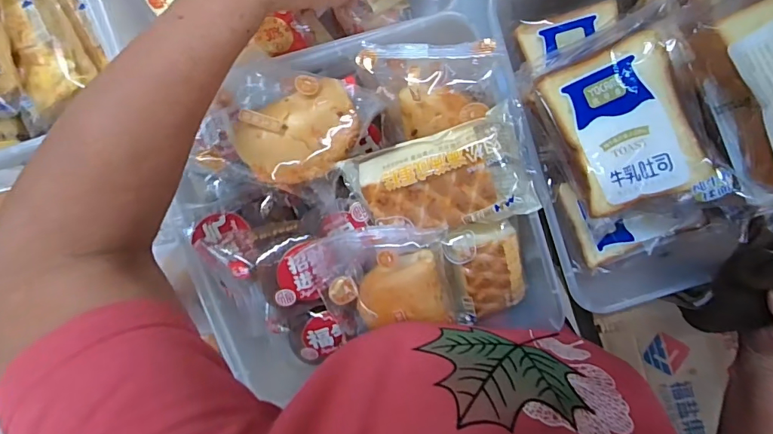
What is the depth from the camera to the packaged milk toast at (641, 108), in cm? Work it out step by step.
Edge pixels: (600, 4), (679, 202)
Physical span across the view ~ 14.3 cm
Apparent span = sqrt((679 - 600)**2 + (202 - 4)**2) = 213 px
Focal length ~ 440 px
Depth = focal length * physical span / apparent span = 440 * 14.3 / 213 = 29.5 cm
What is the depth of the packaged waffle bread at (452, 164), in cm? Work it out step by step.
Edge pixels: (355, 199), (522, 136)
Physical span across the view ~ 13.3 cm
Apparent span = sqrt((522 - 355)**2 + (199 - 136)**2) = 178 px
Depth = focal length * physical span / apparent span = 440 * 13.3 / 178 = 32.9 cm
